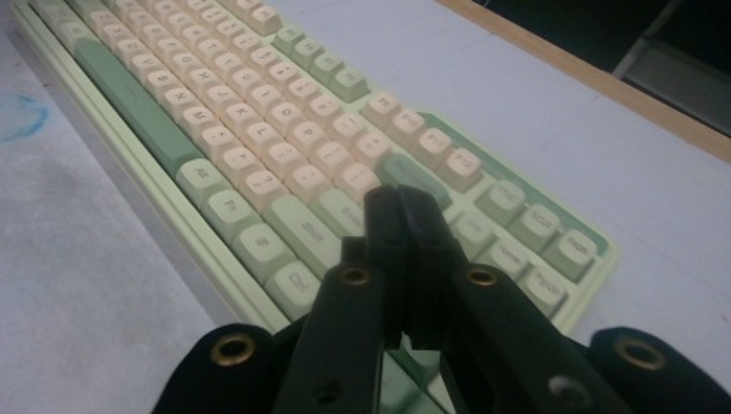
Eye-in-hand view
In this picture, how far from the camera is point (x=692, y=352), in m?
0.188 metres.
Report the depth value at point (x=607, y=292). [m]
0.203 metres.
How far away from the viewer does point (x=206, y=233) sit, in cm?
15.9 centimetres.
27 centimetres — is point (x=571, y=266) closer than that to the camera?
Yes.
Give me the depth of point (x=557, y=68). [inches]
14.8 inches.
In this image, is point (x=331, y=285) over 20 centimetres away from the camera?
No.
